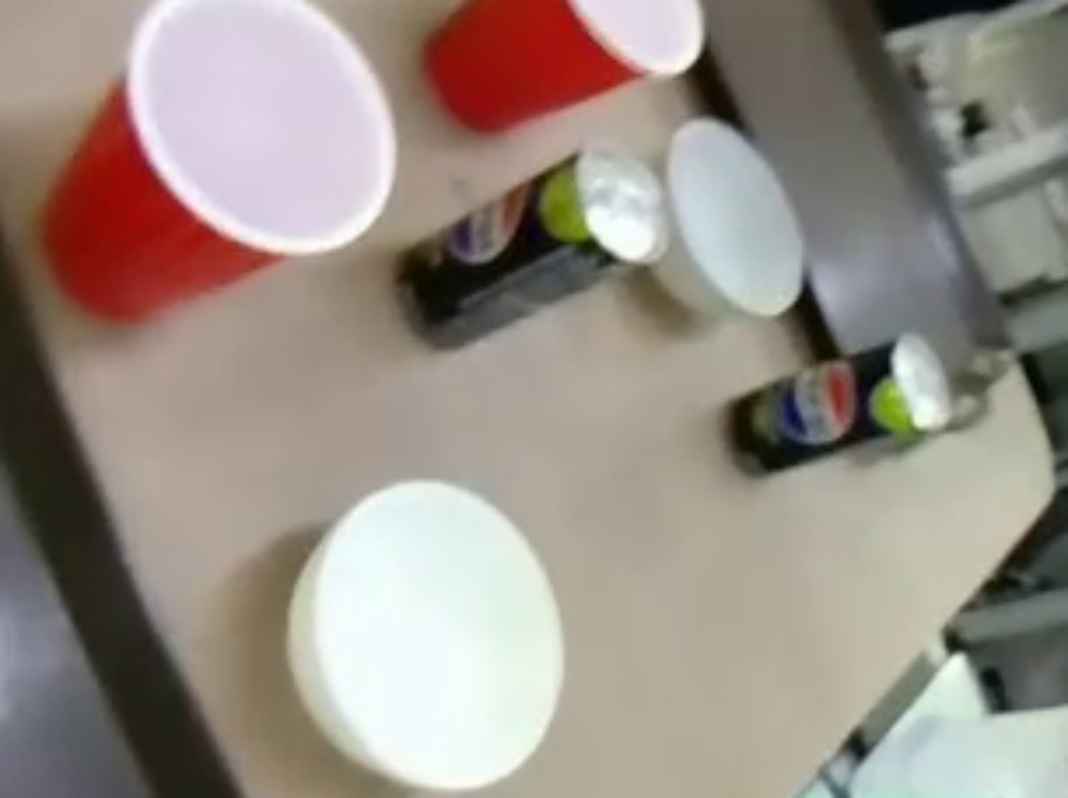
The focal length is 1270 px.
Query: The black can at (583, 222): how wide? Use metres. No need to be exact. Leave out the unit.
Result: 0.05
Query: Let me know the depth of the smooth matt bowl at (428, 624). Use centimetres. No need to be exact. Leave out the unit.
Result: 45
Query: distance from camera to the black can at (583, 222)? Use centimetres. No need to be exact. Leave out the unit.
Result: 47
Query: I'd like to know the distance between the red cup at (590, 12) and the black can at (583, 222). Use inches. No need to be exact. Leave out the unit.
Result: 5
